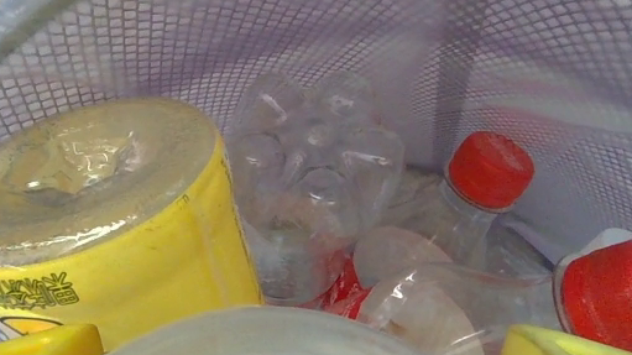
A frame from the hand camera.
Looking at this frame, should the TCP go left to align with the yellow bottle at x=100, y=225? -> Yes.
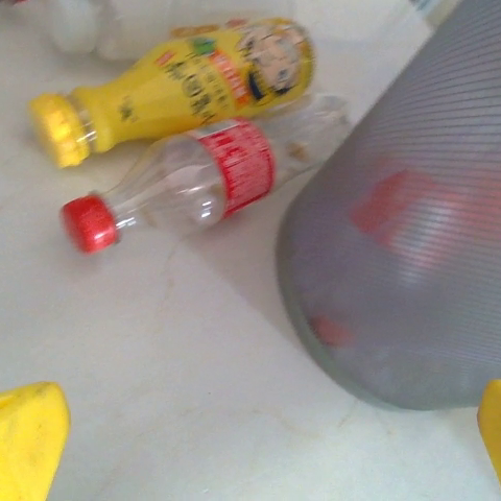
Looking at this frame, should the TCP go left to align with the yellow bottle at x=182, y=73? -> Yes.
